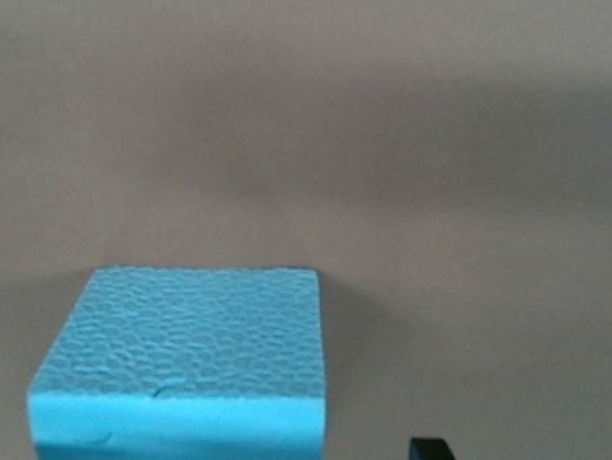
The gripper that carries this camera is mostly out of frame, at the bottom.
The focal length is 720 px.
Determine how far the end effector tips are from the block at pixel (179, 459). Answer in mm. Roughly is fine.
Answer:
approx. 26mm
